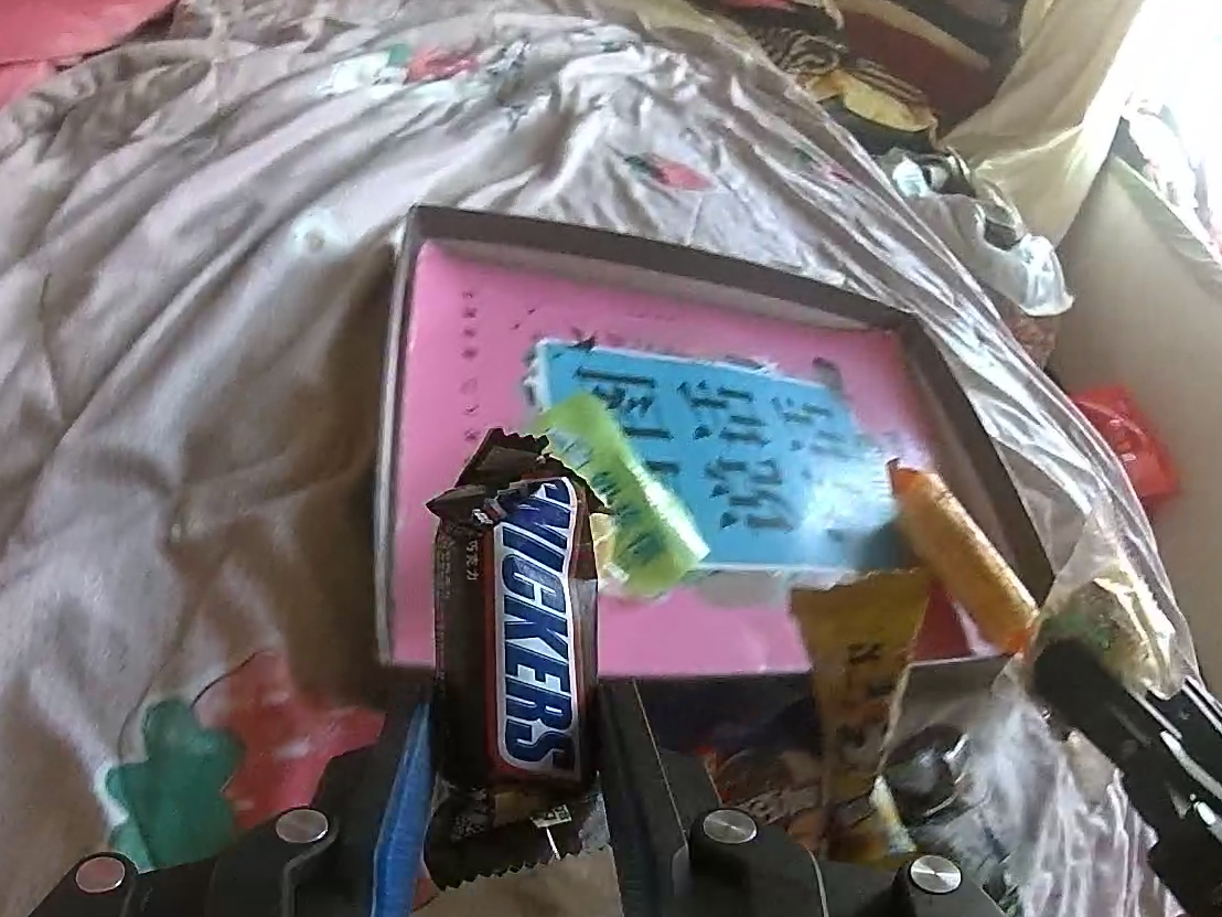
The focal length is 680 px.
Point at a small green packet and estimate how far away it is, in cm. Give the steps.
Pixel: (624, 501)
Endpoints: (572, 394), (668, 589)
Size in pixels = √((668 - 572)² + (589 - 394)²) = 217 px
True size ≈ 8.1 cm
Depth = focal length · true size / size in pixels = 680 · 8.1 / 217 = 25.4 cm
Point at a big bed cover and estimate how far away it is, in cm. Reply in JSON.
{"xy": [19, 473], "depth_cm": 19.7}
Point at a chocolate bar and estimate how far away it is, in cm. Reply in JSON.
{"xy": [532, 639], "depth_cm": 11.2}
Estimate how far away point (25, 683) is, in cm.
15.7
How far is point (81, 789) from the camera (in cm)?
14.4
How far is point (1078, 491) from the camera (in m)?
0.339
